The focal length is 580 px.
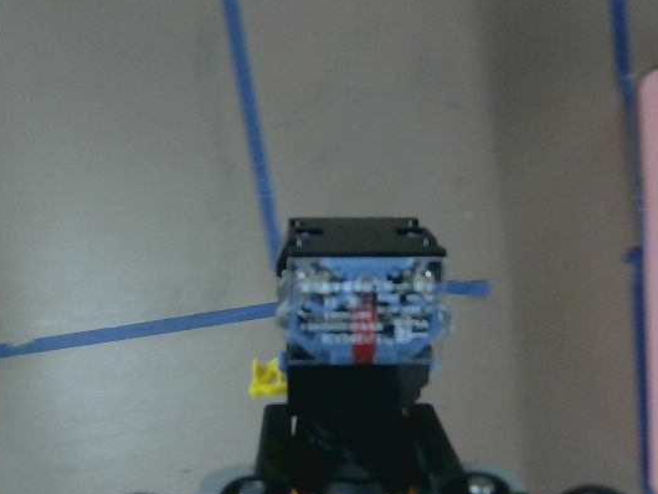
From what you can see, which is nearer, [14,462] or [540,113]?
[540,113]

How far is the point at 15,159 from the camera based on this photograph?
35.3cm

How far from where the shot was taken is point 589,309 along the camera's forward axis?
1.313 ft

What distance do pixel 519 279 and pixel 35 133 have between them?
12.88 inches

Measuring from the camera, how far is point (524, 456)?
42.2 cm

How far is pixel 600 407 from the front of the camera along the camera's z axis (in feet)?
1.368

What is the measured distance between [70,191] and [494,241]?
27.7cm

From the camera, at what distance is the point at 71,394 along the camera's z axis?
39.0cm

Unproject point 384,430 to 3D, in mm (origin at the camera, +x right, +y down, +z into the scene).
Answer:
(12, 41, 130)

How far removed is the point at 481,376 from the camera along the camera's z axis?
0.406 metres

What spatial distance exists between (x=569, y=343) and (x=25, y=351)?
37.0 centimetres

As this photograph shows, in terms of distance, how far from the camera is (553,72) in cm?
36.4

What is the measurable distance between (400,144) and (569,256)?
137 mm

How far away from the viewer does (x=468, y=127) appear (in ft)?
1.206

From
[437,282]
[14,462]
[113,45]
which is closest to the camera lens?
[437,282]

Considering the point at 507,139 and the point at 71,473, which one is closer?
the point at 507,139

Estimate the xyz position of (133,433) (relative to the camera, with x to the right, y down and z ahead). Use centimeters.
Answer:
(-13.6, 13.0, 39.9)

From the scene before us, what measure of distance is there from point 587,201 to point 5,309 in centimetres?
39.0

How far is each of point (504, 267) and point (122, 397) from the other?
274mm

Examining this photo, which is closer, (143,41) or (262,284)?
(143,41)

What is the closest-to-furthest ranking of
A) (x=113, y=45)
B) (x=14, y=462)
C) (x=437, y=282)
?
(x=437, y=282), (x=113, y=45), (x=14, y=462)

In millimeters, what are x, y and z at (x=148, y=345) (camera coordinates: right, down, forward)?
(-122, 67, 386)

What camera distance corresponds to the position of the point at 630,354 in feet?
1.343
